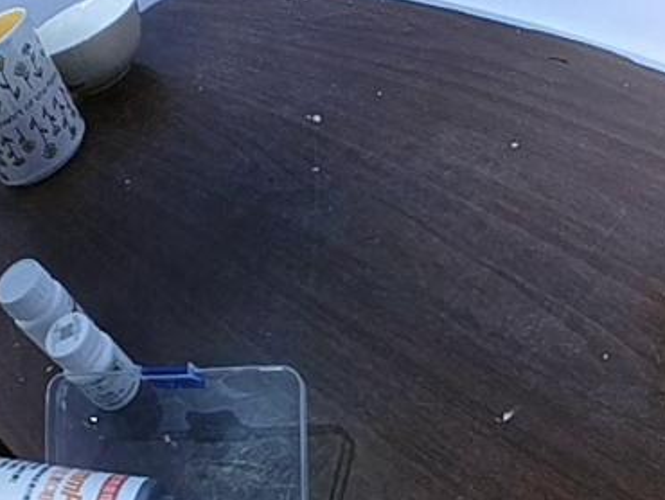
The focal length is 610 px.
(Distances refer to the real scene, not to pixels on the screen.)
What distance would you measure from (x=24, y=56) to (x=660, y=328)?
0.45 metres

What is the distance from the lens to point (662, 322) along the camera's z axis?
0.837 ft

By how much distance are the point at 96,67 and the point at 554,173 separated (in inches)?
15.36

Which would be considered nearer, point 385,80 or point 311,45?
point 385,80

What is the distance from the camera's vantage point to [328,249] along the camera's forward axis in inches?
13.16

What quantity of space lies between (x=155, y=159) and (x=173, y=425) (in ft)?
0.72

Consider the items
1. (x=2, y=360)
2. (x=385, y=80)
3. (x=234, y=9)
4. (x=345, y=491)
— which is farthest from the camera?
(x=234, y=9)

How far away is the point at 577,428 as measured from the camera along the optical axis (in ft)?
0.76

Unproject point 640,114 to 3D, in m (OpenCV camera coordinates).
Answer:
(0.198, -0.092, 0.356)

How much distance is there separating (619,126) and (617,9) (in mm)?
125

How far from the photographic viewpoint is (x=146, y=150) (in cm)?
44.6

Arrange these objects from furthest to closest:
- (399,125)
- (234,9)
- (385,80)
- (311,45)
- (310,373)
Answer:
(234,9), (311,45), (385,80), (399,125), (310,373)

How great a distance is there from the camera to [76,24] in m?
0.54

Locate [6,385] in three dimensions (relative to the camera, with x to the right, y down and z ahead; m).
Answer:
(-0.197, 0.076, 0.325)

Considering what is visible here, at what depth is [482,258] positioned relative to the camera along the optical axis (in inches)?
12.01

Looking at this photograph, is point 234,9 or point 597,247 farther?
point 234,9

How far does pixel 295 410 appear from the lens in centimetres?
27.2

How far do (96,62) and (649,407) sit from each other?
0.49 meters

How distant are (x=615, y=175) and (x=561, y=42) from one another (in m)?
0.16

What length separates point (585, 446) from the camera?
227 millimetres

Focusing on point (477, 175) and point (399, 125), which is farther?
point (399, 125)

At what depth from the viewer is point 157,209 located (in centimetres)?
39.3

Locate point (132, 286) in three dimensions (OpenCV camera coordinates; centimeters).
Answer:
(-12.0, 2.0, 35.1)
